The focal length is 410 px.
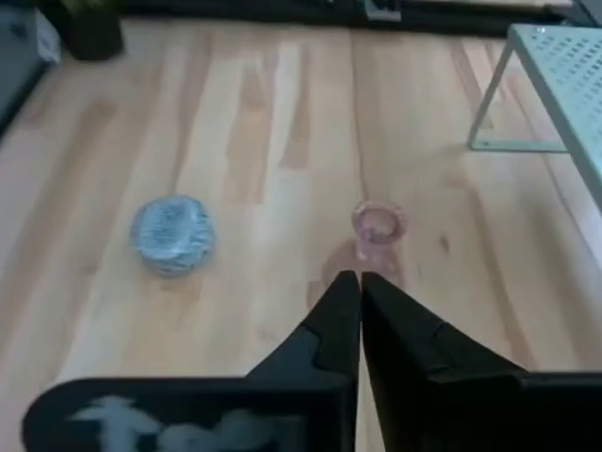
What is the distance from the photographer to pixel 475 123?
0.439 metres

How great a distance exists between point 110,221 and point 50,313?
9.3cm

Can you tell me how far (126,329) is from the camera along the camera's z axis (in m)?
0.329

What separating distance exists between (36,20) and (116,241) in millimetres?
336

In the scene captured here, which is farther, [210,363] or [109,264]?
[109,264]

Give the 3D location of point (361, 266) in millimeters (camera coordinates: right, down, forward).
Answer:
(55, 36, 364)

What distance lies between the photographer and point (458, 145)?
0.459 meters

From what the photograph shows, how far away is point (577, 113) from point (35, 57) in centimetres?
60.3

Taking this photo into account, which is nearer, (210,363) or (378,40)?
(210,363)

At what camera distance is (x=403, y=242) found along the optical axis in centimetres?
38.0

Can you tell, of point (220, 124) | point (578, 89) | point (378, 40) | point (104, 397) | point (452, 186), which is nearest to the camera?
point (104, 397)

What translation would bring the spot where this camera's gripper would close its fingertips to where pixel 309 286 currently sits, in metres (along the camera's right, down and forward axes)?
(-0.010, 0.034, 0.244)

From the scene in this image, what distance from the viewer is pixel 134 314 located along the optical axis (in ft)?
1.101

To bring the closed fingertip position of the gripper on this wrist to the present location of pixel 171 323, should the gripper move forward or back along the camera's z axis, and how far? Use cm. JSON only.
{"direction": "forward", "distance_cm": 22.4}

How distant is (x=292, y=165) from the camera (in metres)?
0.434

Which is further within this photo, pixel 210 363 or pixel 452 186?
pixel 452 186

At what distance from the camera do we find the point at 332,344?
67 millimetres

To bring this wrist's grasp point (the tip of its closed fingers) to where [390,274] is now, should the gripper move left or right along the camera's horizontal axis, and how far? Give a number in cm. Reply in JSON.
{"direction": "right", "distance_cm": 6.3}

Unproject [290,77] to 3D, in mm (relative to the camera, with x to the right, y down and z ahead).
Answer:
(-13, -190, 523)

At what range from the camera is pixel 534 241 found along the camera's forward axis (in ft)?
1.255

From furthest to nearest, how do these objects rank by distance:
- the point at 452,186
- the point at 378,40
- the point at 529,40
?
the point at 378,40 > the point at 452,186 > the point at 529,40

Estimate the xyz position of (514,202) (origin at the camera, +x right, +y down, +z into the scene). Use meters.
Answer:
(0.223, -0.024, 0.410)

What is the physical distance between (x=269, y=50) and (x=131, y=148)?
9.30 inches

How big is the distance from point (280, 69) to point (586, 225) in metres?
0.400

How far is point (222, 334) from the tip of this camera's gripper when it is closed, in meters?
0.243

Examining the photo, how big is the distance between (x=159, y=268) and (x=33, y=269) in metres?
0.114

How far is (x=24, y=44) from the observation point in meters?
0.537
